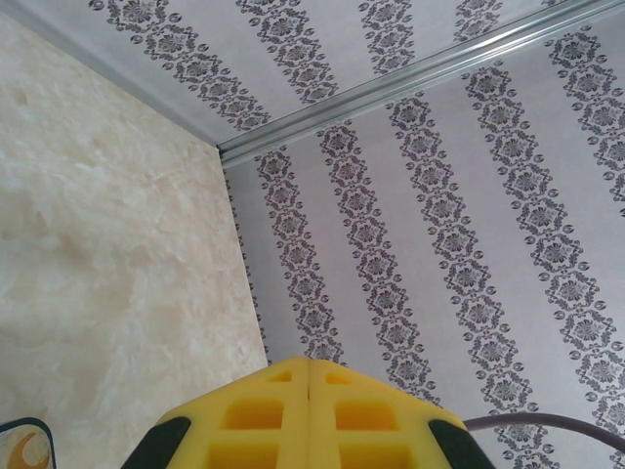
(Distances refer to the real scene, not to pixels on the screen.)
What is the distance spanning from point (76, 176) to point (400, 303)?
50.5cm

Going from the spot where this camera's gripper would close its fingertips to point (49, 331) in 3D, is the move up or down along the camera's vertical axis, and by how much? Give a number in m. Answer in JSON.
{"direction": "down", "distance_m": 0.037}

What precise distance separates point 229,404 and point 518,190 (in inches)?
25.97

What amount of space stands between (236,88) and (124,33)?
0.19 metres

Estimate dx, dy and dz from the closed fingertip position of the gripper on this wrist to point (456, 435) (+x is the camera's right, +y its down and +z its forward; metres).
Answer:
(0.023, -0.003, -0.034)

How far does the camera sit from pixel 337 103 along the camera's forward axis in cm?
70.0

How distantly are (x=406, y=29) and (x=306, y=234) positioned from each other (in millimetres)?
370

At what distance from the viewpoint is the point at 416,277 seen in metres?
0.65

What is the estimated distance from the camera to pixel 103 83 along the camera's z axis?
438 millimetres

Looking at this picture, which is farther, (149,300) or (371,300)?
(371,300)

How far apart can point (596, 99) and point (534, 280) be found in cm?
30.1

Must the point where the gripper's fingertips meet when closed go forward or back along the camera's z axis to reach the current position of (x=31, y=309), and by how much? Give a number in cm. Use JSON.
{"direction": "forward", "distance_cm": 18.6}

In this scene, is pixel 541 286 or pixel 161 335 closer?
pixel 161 335

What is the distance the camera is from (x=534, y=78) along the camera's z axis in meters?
0.63

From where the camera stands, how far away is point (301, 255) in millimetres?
711

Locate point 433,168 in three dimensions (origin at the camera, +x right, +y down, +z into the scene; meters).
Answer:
(0.219, -0.119, 0.660)

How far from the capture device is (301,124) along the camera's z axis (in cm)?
72.1

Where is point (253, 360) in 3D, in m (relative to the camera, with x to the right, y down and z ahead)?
(-0.079, 0.184, 0.577)

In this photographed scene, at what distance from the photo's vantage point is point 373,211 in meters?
0.68

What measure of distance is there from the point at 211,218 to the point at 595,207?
1.924ft

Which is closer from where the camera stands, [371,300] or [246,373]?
[246,373]

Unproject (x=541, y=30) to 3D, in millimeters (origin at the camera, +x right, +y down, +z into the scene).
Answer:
(382, -335, 616)

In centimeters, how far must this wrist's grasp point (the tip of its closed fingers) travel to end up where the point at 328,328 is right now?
60.0

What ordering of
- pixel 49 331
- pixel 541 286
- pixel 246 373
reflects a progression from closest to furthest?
pixel 49 331
pixel 246 373
pixel 541 286

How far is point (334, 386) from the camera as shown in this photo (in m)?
0.08

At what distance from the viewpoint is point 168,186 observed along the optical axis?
1.656 ft

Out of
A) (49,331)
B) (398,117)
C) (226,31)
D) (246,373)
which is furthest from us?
(398,117)
